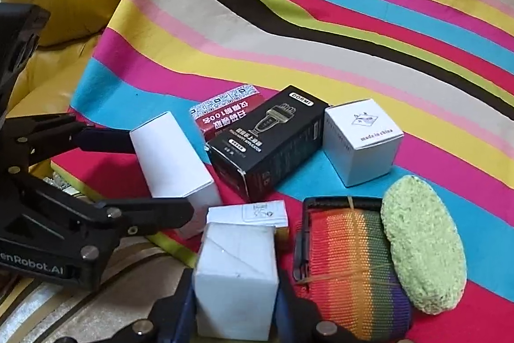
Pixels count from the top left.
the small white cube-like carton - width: 3.3 centimeters
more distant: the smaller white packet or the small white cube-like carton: The smaller white packet
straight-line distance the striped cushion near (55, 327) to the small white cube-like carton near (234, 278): 9.7 centimeters
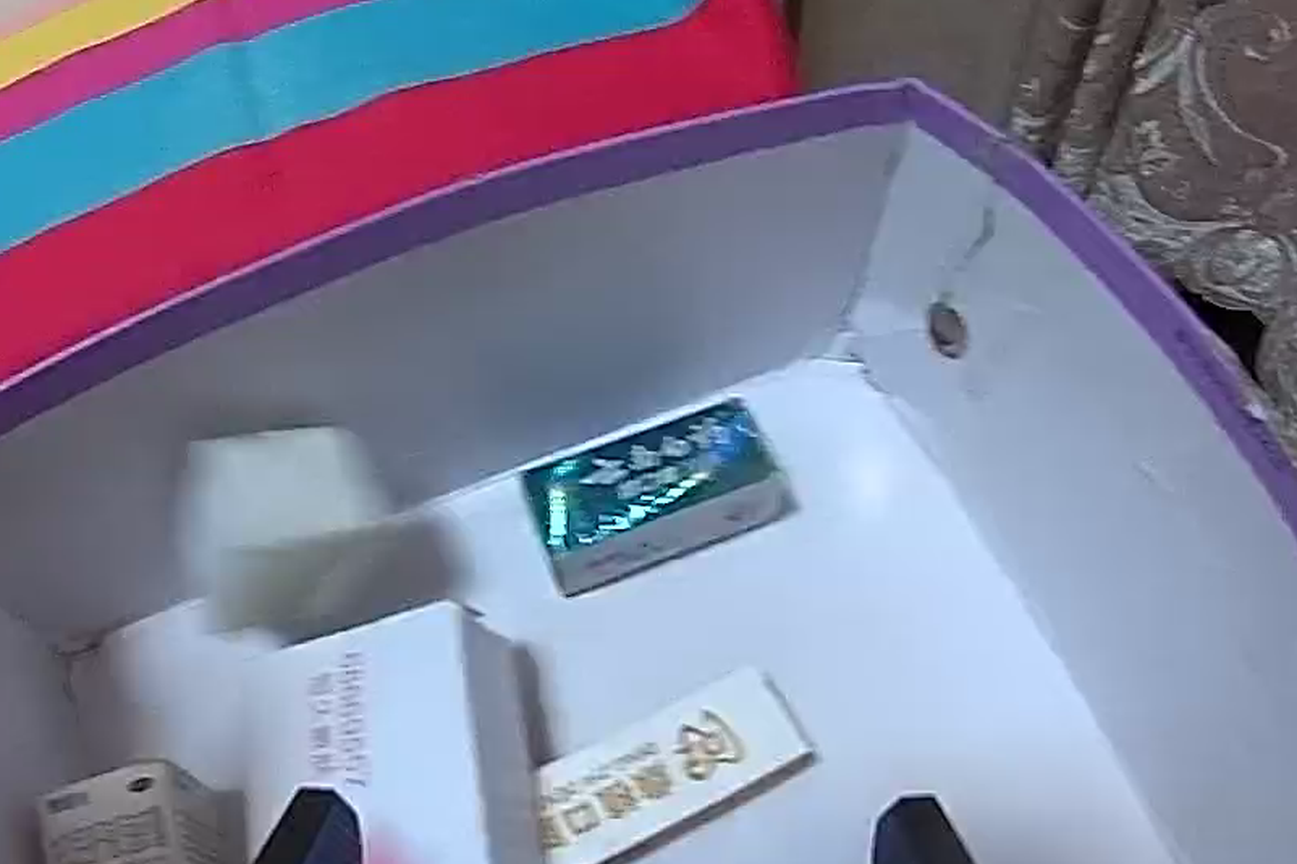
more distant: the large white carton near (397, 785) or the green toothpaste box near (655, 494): The green toothpaste box
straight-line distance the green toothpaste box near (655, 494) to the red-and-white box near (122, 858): 17.5 centimeters
